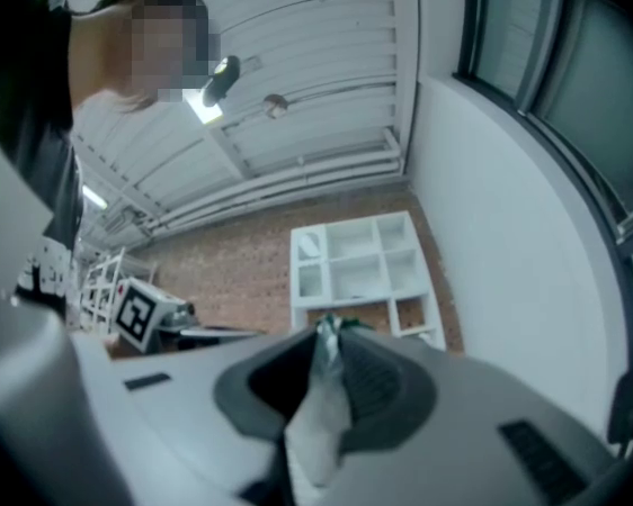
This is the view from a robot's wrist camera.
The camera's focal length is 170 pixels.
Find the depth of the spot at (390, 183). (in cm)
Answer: 173.6 centimeters
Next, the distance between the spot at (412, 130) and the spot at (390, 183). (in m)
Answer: 0.619 meters
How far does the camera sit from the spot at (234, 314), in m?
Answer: 1.617 meters
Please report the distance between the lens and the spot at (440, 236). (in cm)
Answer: 126.8 centimeters
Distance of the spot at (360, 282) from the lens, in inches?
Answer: 53.5 inches
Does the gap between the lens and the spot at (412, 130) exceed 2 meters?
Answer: No
